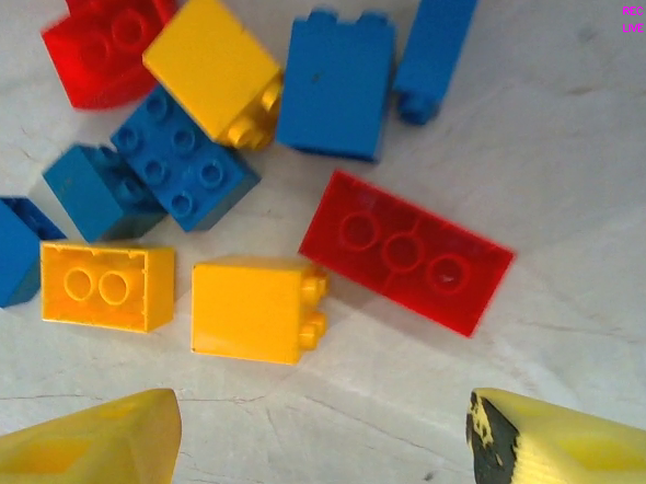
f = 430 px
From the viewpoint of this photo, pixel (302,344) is 14.6 centimeters away.
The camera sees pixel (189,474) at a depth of 18.8 centimeters.
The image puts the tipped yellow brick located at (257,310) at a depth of 14.3 centimeters.
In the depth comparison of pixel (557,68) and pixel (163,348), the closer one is pixel (557,68).
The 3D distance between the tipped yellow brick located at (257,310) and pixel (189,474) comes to 10.1 centimeters.
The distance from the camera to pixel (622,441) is 6.8 centimeters.
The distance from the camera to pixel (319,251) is 14.7 centimeters.
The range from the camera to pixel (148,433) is 7.7 centimeters.
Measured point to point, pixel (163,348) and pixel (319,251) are 9.0 centimeters apart.
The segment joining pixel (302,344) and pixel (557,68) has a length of 12.9 centimeters.
